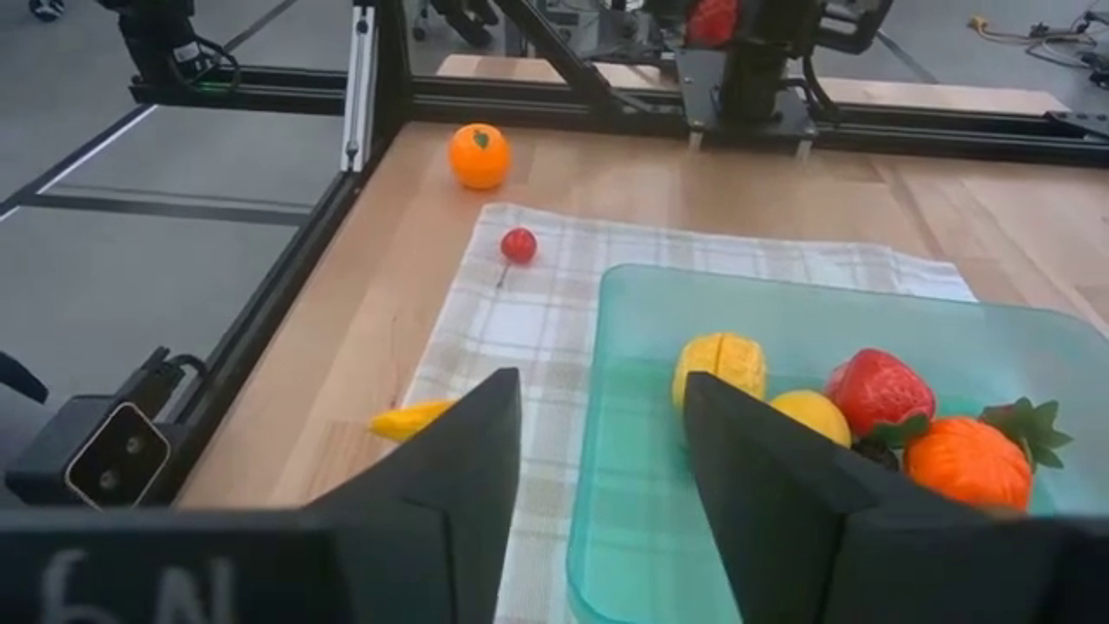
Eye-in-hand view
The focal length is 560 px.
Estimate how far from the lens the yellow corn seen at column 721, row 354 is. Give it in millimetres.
It's about 296 mm away.
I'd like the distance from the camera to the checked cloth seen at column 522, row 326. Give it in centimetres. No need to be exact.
Close to 37 cm.
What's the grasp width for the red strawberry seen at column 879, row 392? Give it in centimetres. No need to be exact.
Close to 4 cm.
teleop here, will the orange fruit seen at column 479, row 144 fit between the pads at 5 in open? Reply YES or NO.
YES
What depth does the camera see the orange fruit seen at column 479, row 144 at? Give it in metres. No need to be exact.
Approximately 0.46 m.
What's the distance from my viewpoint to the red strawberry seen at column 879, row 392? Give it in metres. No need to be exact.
Estimated at 0.28 m.
